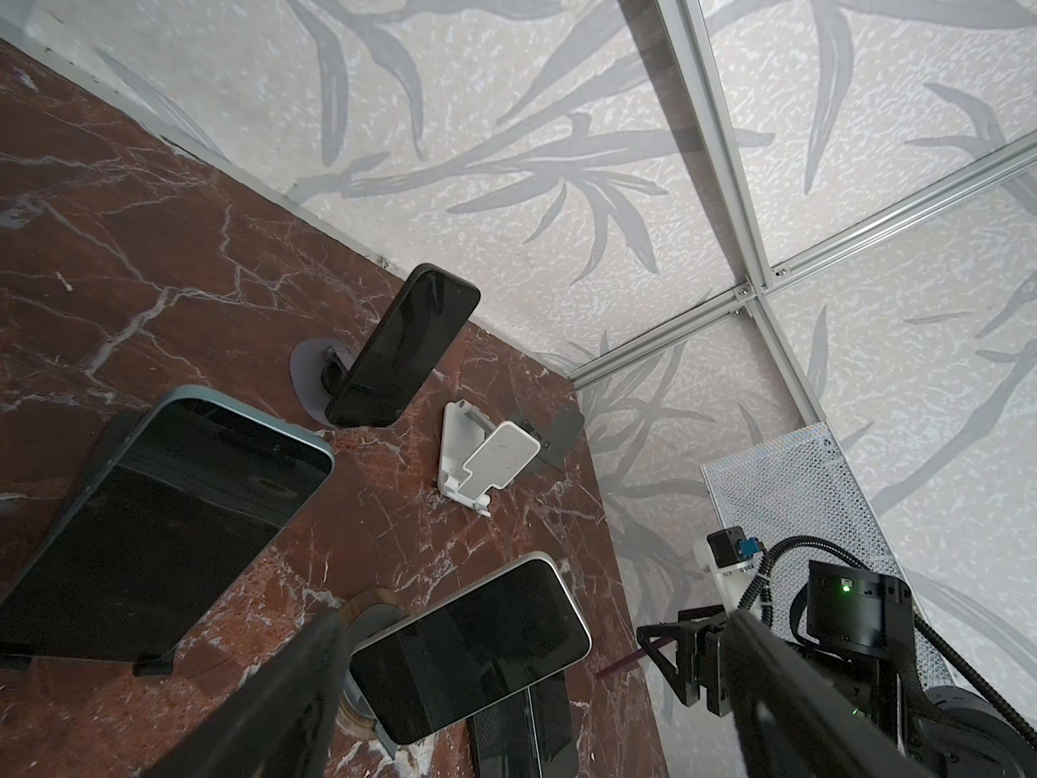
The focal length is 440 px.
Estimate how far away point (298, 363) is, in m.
0.378
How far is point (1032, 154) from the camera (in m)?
0.605
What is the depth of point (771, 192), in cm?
61.1
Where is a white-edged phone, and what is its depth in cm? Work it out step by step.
Location: (473, 646)
Edge pixels: (369, 703), (571, 600)
Size in pixels = √((571 − 369)² + (703 − 600)²) = 227 px
Physical size ≈ 14.4 cm
Distance from the camera = focal length × physical size ÷ size in pixels = 440 × 14.4 ÷ 227 = 27.9 cm
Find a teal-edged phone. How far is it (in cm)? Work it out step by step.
Location: (151, 526)
Edge pixels: (78, 485), (217, 598)
Size in pixels = √((217 − 78)² + (598 − 485)²) = 179 px
Physical size ≈ 7.8 cm
Distance from the camera = focal length × physical size ÷ size in pixels = 440 × 7.8 ÷ 179 = 19.2 cm
